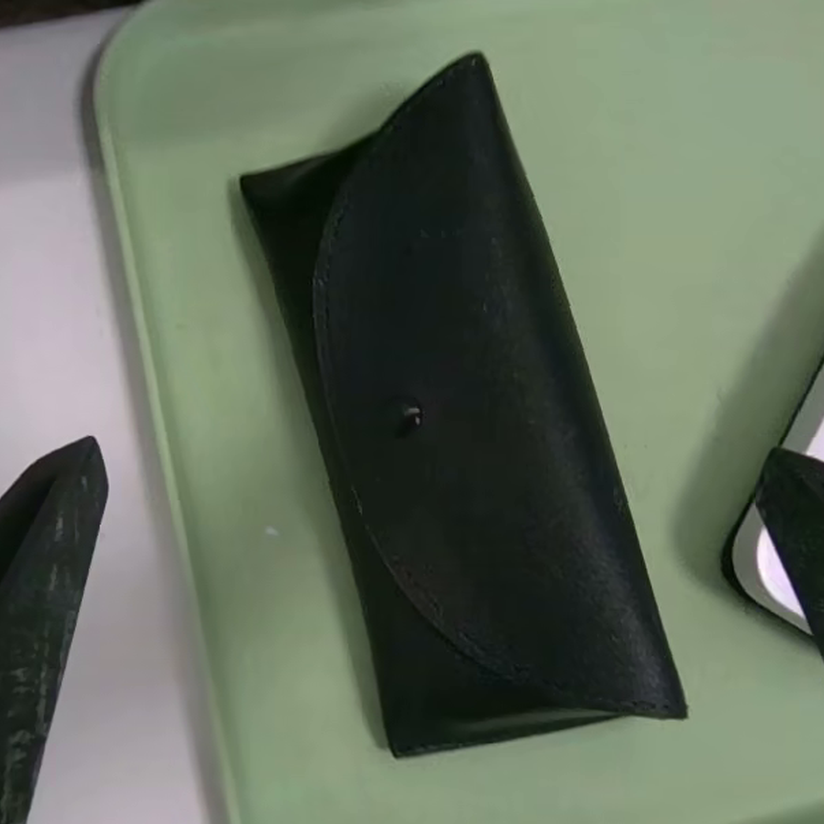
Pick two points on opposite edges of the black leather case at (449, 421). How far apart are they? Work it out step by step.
Real size ≈ 15.3 cm
Endpoints: (368, 138), (539, 733)
Size in pixels = √((539 − 368)² + (733 − 138)²) = 619 px
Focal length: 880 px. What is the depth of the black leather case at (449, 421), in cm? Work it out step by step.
Distance from the camera = focal length × real size ÷ size in pixels = 880 × 15.3 ÷ 619 = 21.8 cm
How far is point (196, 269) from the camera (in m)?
0.244
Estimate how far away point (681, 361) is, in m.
0.254
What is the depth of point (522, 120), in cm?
26.1
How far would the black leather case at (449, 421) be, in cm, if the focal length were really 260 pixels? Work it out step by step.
Distance from the camera = focal length × real size ÷ size in pixels = 260 × 15.3 ÷ 619 = 6.4 cm
